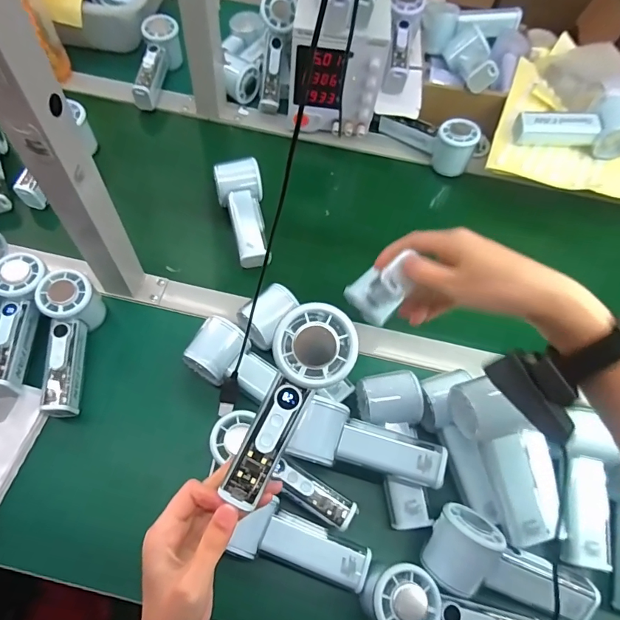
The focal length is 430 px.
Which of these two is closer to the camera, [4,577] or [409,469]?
[409,469]

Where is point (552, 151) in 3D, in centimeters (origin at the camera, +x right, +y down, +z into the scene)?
(34.5, -22.3, 63.9)

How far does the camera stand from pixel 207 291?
1.850ft

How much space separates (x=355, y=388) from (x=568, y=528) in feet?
0.81

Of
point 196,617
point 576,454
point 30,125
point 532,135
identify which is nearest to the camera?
point 196,617

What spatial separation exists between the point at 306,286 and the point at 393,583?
16.47 inches

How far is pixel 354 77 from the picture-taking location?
614 millimetres

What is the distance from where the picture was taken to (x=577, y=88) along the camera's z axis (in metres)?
0.69

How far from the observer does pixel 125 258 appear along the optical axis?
19.14 inches

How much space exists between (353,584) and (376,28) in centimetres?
64.6

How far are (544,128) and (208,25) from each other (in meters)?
0.47

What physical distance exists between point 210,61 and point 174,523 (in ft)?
2.00

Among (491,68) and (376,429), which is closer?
(376,429)

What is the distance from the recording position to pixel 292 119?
680 mm

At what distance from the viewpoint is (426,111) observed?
69.8 cm

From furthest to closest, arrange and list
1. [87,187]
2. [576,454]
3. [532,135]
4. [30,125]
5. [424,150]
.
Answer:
[424,150] > [532,135] > [576,454] > [87,187] > [30,125]

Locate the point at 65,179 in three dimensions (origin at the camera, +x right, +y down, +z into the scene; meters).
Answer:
(-0.207, -0.109, 0.360)

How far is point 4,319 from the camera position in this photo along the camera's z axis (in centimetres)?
44.0

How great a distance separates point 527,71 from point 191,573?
2.723 feet

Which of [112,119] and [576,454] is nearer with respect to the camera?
[576,454]

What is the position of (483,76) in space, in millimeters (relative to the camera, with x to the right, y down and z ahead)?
(247, -332, 646)

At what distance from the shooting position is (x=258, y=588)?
1.323 ft

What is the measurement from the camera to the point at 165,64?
73.7 cm
